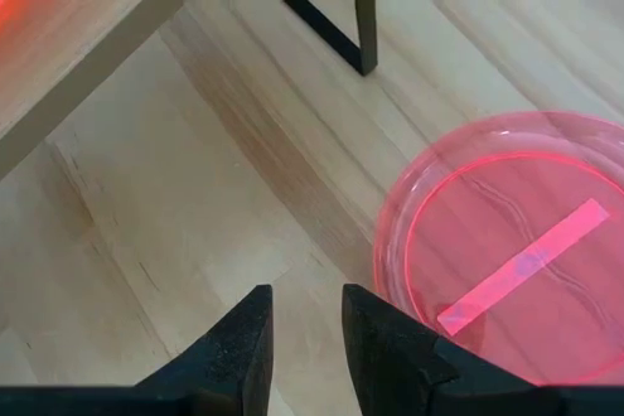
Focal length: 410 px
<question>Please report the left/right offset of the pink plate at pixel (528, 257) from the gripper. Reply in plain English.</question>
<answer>Relative to the jaws, the side-to-side position of the pink plate at pixel (528, 257) is 5.0 in right.</answer>
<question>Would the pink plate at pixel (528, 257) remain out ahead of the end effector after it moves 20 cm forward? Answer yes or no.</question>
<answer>no</answer>
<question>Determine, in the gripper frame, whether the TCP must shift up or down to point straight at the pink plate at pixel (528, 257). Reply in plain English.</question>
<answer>To aim directly at the pink plate at pixel (528, 257), the end effector must shift, in its own frame, down.</answer>
